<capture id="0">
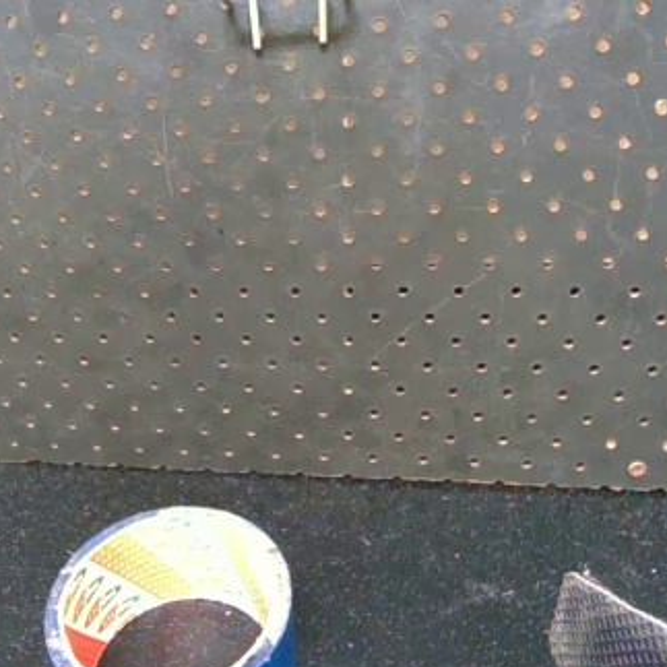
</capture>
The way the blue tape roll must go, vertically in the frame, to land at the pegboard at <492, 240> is up.
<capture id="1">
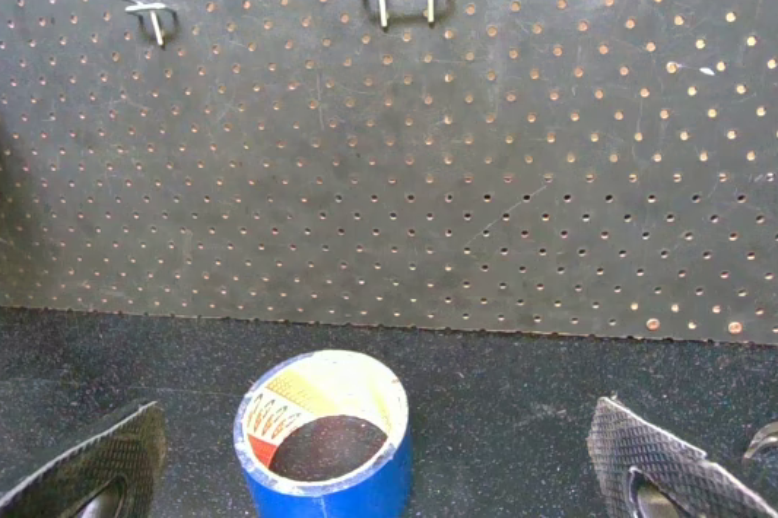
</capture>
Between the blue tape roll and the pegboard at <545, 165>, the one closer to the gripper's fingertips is the blue tape roll.
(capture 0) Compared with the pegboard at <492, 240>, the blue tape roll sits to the left in the photo.
